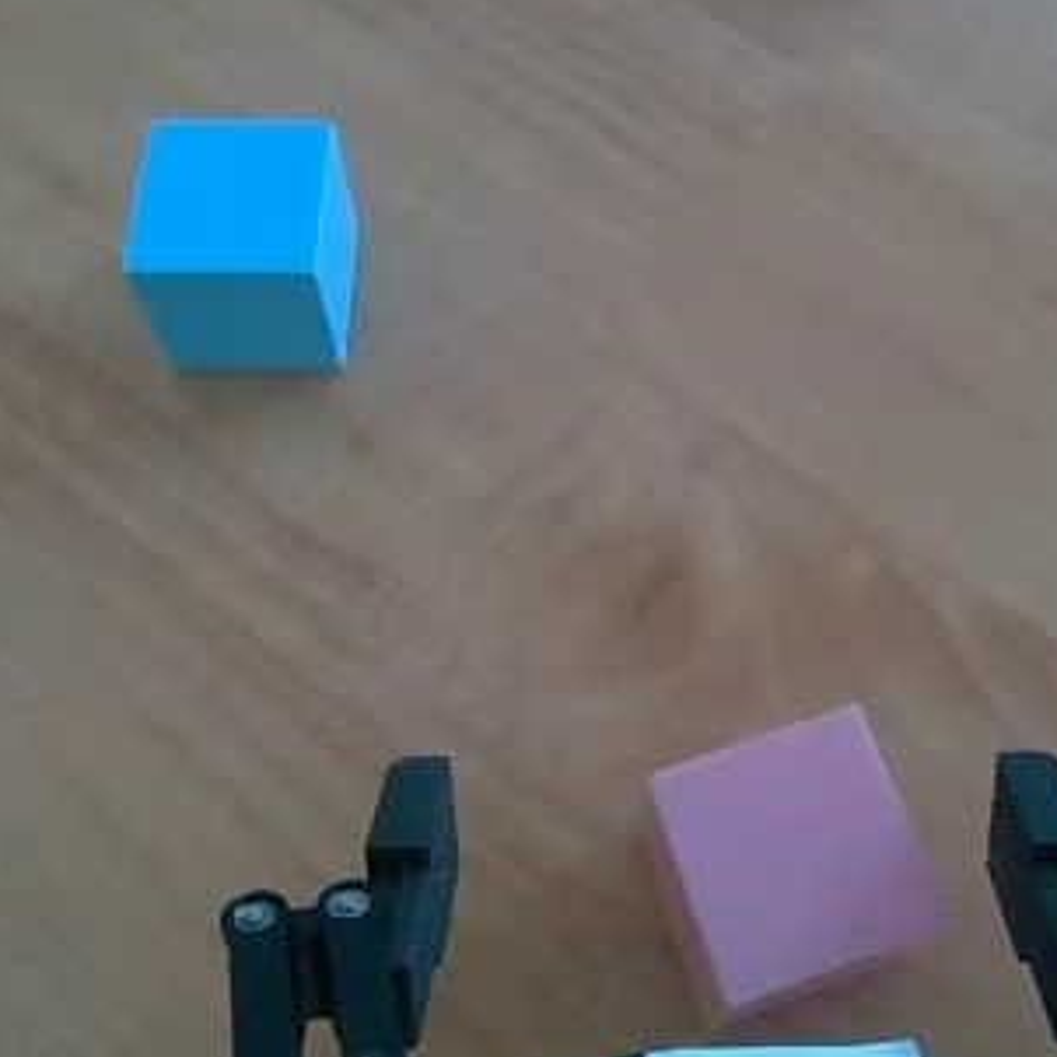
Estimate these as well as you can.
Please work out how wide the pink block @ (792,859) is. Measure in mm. 31 mm
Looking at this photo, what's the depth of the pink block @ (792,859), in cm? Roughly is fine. 17 cm
